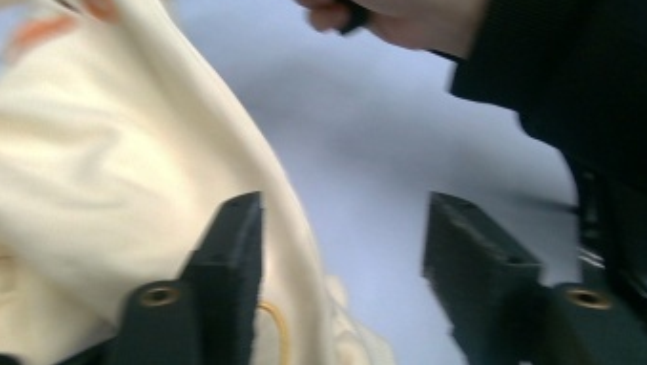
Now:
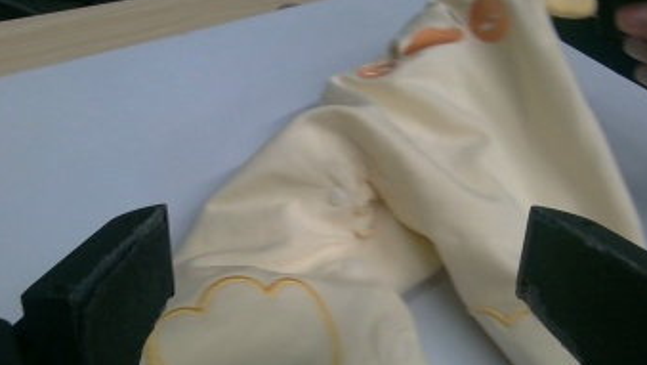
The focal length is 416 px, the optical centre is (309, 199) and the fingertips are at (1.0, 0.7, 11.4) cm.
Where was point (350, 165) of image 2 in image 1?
out of view
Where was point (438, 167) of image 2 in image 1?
[38, 191]
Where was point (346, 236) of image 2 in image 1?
out of view
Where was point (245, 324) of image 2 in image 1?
out of view
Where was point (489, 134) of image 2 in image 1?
[121, 128]
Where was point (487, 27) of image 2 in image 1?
[101, 4]
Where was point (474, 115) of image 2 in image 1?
[103, 111]
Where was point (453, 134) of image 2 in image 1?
[79, 142]
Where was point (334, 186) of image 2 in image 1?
out of view
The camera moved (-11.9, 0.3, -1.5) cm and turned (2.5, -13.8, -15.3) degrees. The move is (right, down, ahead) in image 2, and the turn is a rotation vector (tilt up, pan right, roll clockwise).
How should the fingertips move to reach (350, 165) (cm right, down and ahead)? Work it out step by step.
Same point in image 1: out of view, so can't triangulate
Depth ~ 20.5 cm
Right of the camera = (x - centre x) * depth / focal length = (350 - 309) * 20.5 / 416 = 2.0 cm
Down from the camera = (y - centre y) * depth / focal length = (165 - 199) * 20.5 / 416 = -1.7 cm
Offset = (right, down, depth) - fingertips = (2.0, -1.7, 20.5) - (1.0, 0.7, 11.4) = (1.0, -2.4, 9.1) cm
Between the fingers? no
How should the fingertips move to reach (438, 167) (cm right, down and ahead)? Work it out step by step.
Same point in image 1: (38, 191)
Lens distortion: small
Corrected for the turn = (38, 191) rotated by (-2.5, 13.8, 15.3) degrees = (171, 158)
Shift in x = 171 - 438 = -267 px
Pixels from centre = 171 - 309 = -138 px
Depth = (focal length * move right - pixels from centre * move ahead) / shift = (416 * (-11.9) - (-138) * (-1.5)) / (-267) = (-4950.4 - 207) / (-267) = -5157.4 / (-267) = 19.3 cm
Right of the camera = (x - centre x) * depth / focal length = (438 - 309) * 19.3 / 416 = 6.0 cm
Down from the camera = (y - centre y) * depth / focal length = (167 - 199) * 19.3 / 416 = -1.5 cm
Offset = (right, down, depth) - fingertips = (6.0, -1.5, 19.3) - (1.0, 0.7, 11.4) = (5.0, -2.2, 7.9) cm
Between the fingers? no
